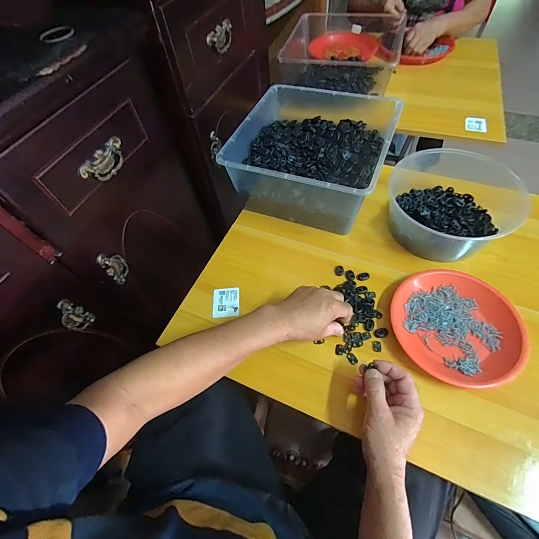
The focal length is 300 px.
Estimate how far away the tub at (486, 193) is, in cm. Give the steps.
Opposite edges: (388, 204), (531, 204)
True size ≈ 27.8 cm
Size in the image = 531 - 388 = 143 px
Distance = focal length * true size / size in the image = 300 * 27.8 / 143 = 58.3 cm
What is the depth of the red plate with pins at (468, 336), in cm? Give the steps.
Opposite edges: (392, 329), (526, 329)
True size ≈ 21.7 cm
Size in the image = 526 - 392 = 134 px
Distance = focal length * true size / size in the image = 300 * 21.7 / 134 = 48.6 cm
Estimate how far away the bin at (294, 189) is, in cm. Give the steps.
Opposite edges: (222, 146), (375, 187)
True size ≈ 34.3 cm
Size in the image = sqrt((375 - 222)^2 + (187 - 146)^2) = 158 px
Distance = focal length * true size / size in the image = 300 * 34.3 / 158 = 65.1 cm
